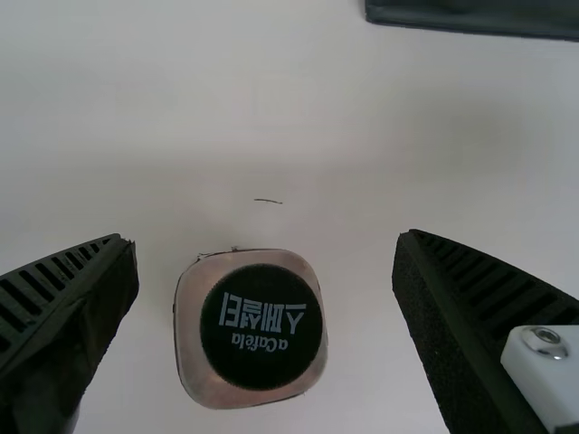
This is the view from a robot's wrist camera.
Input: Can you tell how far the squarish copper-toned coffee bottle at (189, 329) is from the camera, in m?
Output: 0.132 m
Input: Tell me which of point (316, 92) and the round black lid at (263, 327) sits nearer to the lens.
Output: the round black lid at (263, 327)
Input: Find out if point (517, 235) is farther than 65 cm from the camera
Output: nope
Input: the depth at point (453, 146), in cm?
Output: 35.0 cm
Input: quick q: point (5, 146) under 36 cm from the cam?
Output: yep
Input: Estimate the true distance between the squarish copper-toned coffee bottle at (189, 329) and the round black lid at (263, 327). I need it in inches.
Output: 1.6 in
